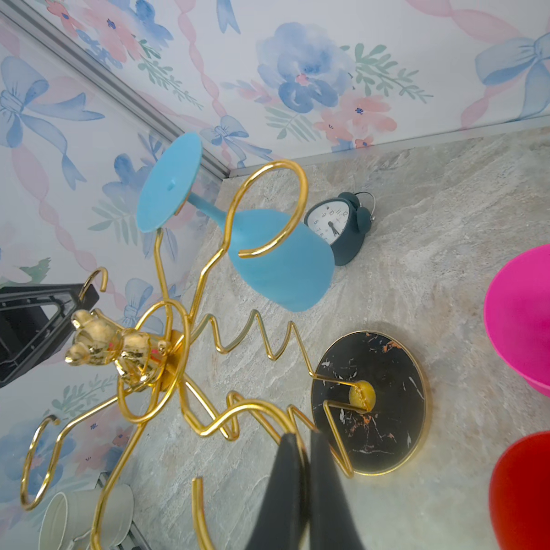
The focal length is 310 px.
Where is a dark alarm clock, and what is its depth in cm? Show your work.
Pixel: (338, 218)
Endpoints: (331, 199), (362, 241)
Apparent size = √((362 − 331)² + (241 − 199)²) = 52 px
True size ≈ 7.8 cm
Depth = focal length × true size / apparent size = 310 × 7.8 / 52 = 46.5 cm
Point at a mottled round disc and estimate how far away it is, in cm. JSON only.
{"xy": [381, 436], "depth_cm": 35.0}
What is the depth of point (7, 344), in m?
0.24
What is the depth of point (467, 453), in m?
0.32
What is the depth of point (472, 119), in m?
0.44
